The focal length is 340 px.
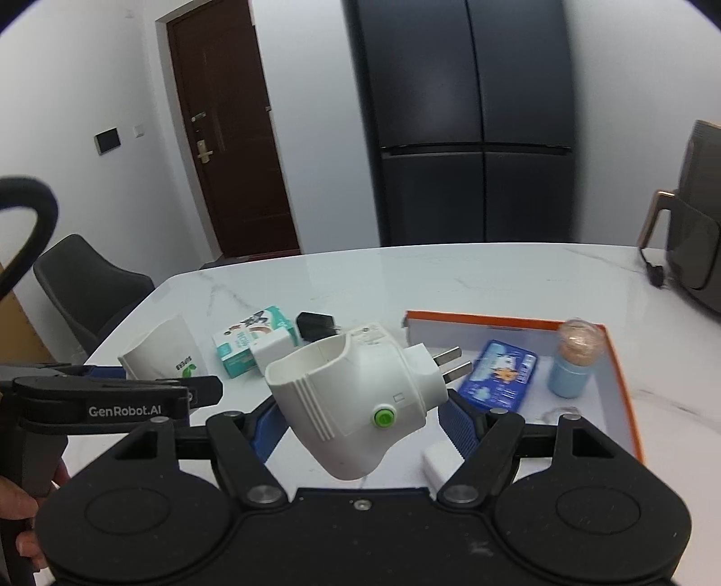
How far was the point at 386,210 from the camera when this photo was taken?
1.318 m

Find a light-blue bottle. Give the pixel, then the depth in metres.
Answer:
(572, 361), 0.252 metres

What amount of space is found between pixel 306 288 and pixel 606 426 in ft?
1.479

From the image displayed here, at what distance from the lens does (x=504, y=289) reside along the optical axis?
1.473 feet

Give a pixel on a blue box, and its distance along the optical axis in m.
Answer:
[498, 377], 0.278 m

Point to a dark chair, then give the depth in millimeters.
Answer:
(89, 289), 1022 millimeters

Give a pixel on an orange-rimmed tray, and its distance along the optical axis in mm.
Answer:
(622,388), 225 mm

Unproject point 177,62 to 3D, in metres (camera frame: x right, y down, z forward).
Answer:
(-1.290, -1.759, 1.560)

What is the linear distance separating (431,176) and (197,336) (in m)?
1.039

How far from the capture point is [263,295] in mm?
534

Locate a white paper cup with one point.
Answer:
(166, 356)

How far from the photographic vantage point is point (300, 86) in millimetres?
1001

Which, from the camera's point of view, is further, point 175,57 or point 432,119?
point 175,57

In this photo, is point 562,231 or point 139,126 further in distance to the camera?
point 139,126

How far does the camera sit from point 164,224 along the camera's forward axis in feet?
6.181

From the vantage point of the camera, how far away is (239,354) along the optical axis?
0.368 metres

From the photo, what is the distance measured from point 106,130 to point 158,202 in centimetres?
64.0

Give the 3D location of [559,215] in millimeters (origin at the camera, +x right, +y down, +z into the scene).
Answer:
(809, -419, 1178)

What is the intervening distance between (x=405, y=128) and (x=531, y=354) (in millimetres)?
1079

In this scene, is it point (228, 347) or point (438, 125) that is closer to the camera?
point (228, 347)

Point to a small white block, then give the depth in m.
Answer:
[439, 460], 0.229 m

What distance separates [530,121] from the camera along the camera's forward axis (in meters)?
0.992

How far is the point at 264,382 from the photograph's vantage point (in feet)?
1.199
